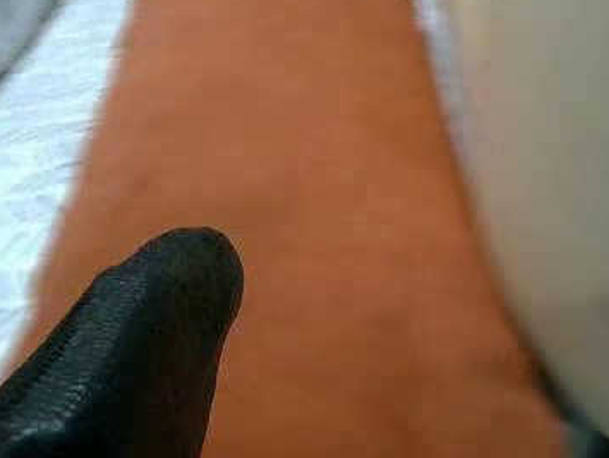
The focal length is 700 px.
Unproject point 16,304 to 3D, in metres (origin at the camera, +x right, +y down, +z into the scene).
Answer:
(-0.171, 0.045, 0.445)

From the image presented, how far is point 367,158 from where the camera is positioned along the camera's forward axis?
1.130 feet

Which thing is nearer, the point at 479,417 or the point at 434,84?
the point at 479,417

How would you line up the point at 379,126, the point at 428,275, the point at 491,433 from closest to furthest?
1. the point at 491,433
2. the point at 428,275
3. the point at 379,126

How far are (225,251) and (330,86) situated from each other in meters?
0.304

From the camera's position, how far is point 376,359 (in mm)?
258

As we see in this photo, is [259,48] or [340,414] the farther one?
[259,48]

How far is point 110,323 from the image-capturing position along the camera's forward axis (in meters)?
0.073

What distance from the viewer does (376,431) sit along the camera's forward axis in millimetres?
235

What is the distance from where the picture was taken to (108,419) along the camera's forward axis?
0.213 feet

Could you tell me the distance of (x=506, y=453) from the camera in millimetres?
225

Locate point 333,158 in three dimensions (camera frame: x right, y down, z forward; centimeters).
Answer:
(1.5, -3.4, 34.5)

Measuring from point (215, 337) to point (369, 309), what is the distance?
0.182 metres

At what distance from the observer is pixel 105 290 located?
7.9 cm

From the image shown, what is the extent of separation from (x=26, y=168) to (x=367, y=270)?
0.375 meters

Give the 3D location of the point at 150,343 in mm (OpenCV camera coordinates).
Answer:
(-15, 11, 72)

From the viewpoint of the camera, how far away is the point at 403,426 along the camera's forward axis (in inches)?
9.38

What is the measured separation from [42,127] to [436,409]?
1.589ft

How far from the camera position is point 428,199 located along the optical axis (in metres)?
0.323

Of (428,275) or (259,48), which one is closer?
(428,275)

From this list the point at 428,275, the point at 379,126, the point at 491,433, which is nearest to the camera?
the point at 491,433

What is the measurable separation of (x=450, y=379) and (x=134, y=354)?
20.0 centimetres
